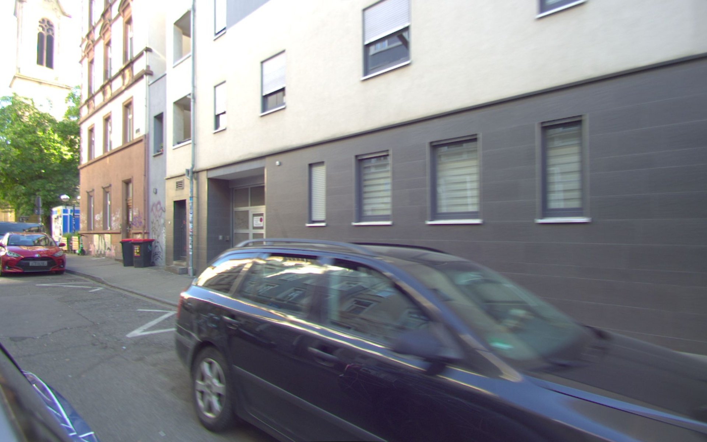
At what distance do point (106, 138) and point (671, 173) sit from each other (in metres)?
22.2

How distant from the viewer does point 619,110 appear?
15.0ft

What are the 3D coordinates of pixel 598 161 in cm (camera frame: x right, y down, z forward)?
(322, -73, 472)

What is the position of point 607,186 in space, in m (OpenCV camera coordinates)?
(3.26, -0.41, 4.62)

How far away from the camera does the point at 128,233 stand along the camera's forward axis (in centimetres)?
1675

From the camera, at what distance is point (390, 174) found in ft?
24.0

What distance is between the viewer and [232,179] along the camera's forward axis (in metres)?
11.9

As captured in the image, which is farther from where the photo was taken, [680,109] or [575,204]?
[575,204]

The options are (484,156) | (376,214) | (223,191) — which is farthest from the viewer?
(223,191)

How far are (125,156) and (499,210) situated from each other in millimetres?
16826

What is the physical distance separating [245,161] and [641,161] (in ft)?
28.2

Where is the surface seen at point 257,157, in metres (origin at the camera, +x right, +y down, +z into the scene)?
(-2.40, -1.60, 9.71)

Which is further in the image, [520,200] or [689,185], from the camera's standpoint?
[520,200]

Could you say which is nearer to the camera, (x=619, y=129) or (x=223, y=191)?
(x=619, y=129)

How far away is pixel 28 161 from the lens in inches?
1213

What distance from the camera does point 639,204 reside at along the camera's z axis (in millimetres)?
4457

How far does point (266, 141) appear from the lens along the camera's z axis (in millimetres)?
9510

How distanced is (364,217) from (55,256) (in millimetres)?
11996

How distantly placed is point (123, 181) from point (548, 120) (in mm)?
17421

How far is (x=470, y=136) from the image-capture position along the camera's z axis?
19.4 ft

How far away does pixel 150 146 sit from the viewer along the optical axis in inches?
582

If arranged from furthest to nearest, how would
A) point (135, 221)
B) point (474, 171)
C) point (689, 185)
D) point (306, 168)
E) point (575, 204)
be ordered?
point (135, 221)
point (306, 168)
point (474, 171)
point (575, 204)
point (689, 185)

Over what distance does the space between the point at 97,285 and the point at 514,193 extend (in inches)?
456
